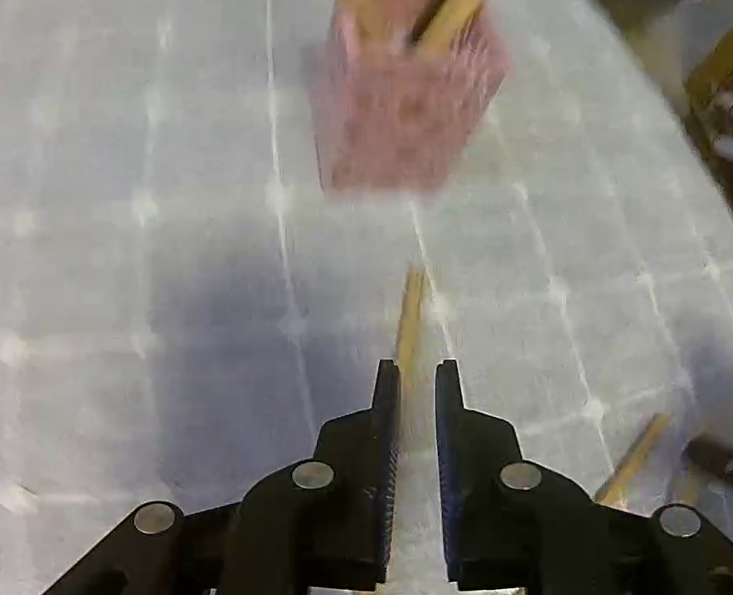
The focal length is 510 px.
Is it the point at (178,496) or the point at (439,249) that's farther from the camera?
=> The point at (439,249)
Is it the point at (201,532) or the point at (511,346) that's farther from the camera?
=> The point at (511,346)
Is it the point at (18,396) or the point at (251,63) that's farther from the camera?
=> The point at (251,63)
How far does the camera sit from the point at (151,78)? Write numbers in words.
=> Two hundred seventy-seven millimetres
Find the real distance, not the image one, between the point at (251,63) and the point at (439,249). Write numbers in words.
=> One hundred seventy millimetres
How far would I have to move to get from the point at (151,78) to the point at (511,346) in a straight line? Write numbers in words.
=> Two hundred sixty-five millimetres
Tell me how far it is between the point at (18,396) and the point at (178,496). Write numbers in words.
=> Ninety millimetres
